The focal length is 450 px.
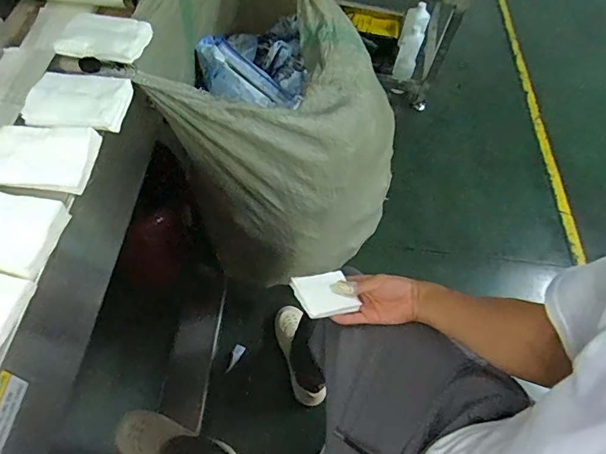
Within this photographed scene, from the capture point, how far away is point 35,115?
45.6cm

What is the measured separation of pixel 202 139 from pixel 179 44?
0.17 metres

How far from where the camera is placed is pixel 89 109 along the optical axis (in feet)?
1.51

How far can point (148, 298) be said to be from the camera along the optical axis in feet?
3.90

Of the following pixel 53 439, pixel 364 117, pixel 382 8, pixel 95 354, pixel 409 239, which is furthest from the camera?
pixel 382 8

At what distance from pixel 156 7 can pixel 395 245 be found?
1105 mm

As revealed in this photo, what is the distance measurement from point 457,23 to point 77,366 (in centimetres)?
166.7

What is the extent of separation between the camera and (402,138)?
5.803 ft

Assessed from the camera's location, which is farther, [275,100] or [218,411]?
[218,411]

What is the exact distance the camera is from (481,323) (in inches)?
23.71

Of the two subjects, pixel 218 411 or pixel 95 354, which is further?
pixel 218 411

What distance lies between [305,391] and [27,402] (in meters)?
0.66

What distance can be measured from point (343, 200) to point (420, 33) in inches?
46.09

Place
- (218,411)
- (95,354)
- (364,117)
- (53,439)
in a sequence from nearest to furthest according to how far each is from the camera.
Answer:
1. (364,117)
2. (53,439)
3. (95,354)
4. (218,411)

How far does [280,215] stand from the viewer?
2.888ft

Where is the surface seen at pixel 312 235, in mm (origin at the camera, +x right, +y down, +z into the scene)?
(19, 19, 993)

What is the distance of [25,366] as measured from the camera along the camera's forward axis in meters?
1.01

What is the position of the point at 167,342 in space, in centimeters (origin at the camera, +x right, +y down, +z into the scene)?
(-37.8, 32.3, 122.7)

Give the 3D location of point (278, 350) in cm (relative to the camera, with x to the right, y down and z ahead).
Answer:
(-7.1, 36.0, 130.2)

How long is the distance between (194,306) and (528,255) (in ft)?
3.57

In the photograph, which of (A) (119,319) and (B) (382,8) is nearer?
(A) (119,319)

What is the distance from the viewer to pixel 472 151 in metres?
1.77

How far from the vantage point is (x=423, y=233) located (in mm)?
1529
